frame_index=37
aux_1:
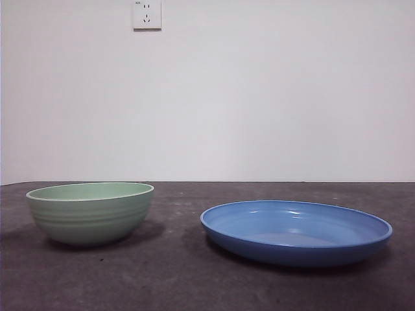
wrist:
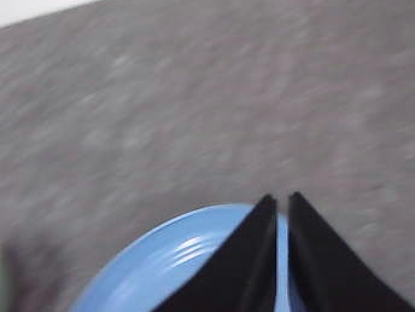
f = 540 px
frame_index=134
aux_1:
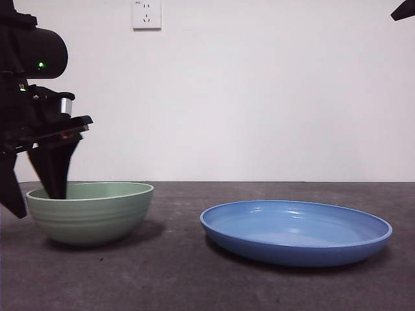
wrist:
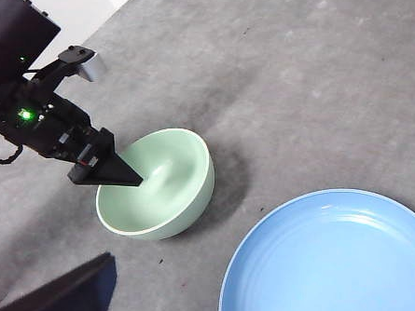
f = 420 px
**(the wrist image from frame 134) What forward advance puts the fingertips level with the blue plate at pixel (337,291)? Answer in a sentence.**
Looking down the gripper's axis, the fingertips are behind the blue plate at pixel (337,291) by 195mm.

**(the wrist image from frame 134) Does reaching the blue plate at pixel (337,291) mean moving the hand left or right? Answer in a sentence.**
For alignment with the blue plate at pixel (337,291), the direction of travel is right.

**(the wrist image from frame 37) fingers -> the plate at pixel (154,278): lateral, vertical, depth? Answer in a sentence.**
Reaching the plate at pixel (154,278) means the fingers travel 91mm left, 204mm down and 213mm forward.

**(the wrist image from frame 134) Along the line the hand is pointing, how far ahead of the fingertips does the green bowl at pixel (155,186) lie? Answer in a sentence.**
The approach-axis offset between the TCP and the green bowl at pixel (155,186) is 367mm.

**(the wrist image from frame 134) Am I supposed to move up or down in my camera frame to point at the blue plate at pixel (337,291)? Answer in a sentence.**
In the camera picture, the jaws need to travel toward the blue plate at pixel (337,291) by going down.

